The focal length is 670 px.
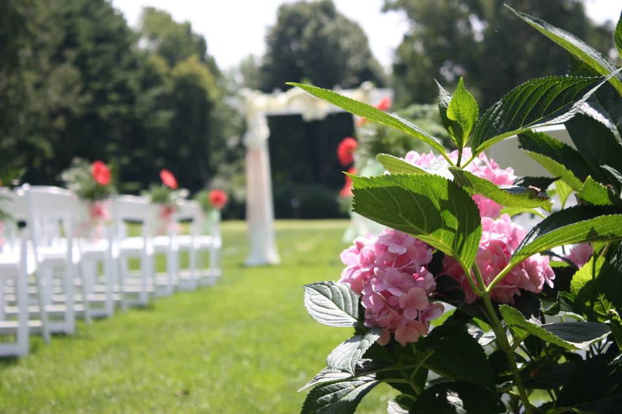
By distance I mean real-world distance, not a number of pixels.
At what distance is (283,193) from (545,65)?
1243 cm

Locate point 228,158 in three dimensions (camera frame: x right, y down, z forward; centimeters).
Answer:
(-462, -270, 3738)

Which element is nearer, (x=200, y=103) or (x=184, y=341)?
(x=184, y=341)

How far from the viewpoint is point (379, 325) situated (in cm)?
82

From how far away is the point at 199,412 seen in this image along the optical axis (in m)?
2.79

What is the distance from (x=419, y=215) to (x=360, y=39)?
3859 cm

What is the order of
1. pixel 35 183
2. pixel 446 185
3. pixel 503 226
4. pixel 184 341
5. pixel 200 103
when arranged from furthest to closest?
pixel 200 103 > pixel 35 183 > pixel 184 341 > pixel 503 226 > pixel 446 185

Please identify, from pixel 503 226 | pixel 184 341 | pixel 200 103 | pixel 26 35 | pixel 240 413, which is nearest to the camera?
pixel 503 226

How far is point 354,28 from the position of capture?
38562 mm

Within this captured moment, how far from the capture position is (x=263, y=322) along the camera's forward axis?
5.11m

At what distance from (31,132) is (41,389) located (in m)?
20.6

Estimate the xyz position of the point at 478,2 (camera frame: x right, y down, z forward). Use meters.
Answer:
(6.04, -7.39, 24.08)

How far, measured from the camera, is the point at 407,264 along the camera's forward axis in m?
0.82

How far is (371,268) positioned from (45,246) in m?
5.32

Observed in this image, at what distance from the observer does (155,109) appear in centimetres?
3247

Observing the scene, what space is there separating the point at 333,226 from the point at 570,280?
19.3m

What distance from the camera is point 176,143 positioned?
32.5 meters

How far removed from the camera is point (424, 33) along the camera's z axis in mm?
24484

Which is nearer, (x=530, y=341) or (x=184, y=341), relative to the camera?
(x=530, y=341)

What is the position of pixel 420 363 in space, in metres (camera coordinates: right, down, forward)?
(0.14, 0.20, 0.87)

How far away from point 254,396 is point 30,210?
1.95 meters

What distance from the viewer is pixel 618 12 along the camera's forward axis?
89 cm

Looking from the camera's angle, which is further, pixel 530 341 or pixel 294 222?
pixel 294 222
